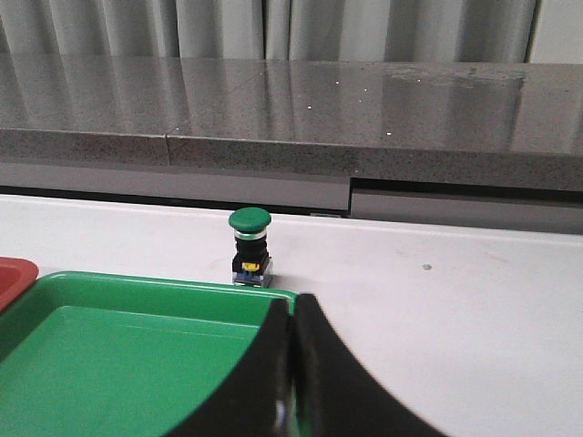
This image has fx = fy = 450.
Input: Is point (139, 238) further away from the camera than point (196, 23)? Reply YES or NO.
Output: NO
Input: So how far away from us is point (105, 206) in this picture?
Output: approximately 593 mm
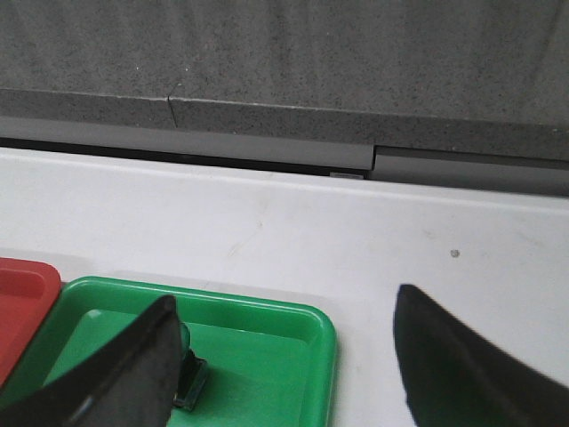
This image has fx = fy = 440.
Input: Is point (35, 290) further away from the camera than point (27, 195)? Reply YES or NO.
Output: NO
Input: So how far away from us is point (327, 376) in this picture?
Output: approximately 328 mm
